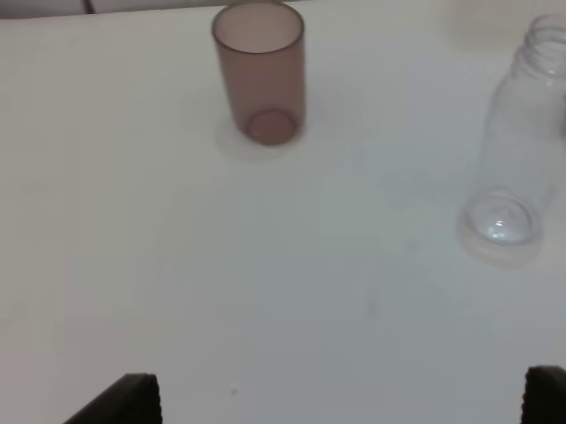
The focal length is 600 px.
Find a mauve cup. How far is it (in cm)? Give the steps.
Pixel: (260, 71)
Edge pixels: (222, 73), (304, 72)
Apparent size = sqrt((304 - 222)^2 + (73 - 72)^2) = 82 px
Physical size: about 6.4 cm
Distance = focal length * physical size / apparent size = 600 * 6.4 / 82 = 46.8 cm
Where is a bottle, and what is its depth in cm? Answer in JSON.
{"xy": [525, 128], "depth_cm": 38.6}
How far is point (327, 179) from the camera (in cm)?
49.9
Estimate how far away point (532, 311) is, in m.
0.423
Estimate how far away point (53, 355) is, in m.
0.397
